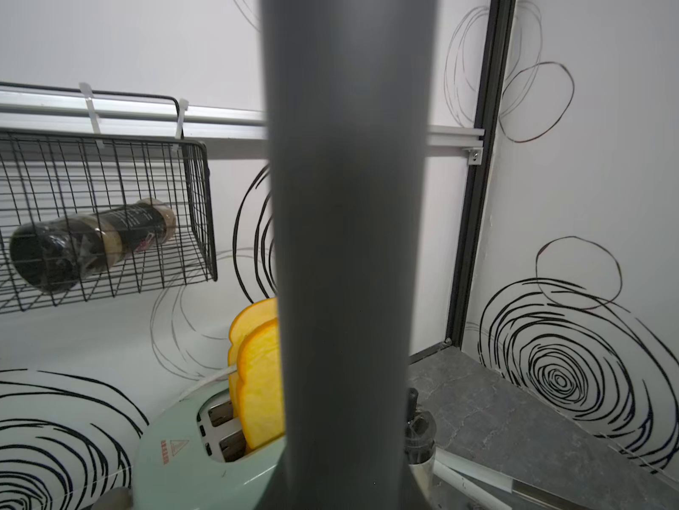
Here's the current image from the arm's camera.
Query: Tell me the distance from the viewpoint to pixel [443, 22]. Answer in centimeters. Number only.
Result: 47.0
Query: Depth estimate for pixel [246, 208], please. Answer in centimeters. Number only.
Result: 38.9
Query: Camera-to-pixel [492, 164] range, in centimeters? Number only.
Result: 57.2
Query: How far apart, point to point, are pixel [443, 22] and pixel [492, 164], in centimeters? Number only.
Result: 25.3
